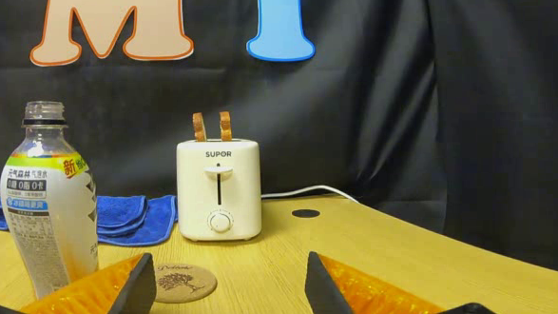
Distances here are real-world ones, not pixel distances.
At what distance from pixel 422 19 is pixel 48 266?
37.89 inches

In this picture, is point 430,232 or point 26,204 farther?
point 430,232

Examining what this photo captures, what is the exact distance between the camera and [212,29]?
0.610m

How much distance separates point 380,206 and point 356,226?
329 millimetres

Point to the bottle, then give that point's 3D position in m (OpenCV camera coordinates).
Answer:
(48, 210), at (-0.113, 0.034, 0.119)

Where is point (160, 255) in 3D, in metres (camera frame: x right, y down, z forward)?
(-0.157, 0.158, 0.377)

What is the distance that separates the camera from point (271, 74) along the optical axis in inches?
26.75

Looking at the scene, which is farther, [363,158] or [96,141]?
[363,158]

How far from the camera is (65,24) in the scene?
1.566ft

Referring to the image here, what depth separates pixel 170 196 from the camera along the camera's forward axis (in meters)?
0.616

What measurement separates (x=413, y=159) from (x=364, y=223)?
1.182 ft

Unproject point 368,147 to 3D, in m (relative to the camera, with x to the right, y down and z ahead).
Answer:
(0.229, -0.022, 0.754)

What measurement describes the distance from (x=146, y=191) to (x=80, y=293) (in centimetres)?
58.4

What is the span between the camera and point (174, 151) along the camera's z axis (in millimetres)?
642

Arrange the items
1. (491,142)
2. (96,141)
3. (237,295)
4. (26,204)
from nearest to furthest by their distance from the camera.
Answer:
(26,204), (237,295), (96,141), (491,142)

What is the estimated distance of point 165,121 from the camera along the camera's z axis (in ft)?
2.044

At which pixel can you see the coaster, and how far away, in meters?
(182, 282), 0.303 meters

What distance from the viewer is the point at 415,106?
755 mm

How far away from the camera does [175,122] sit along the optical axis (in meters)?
0.632
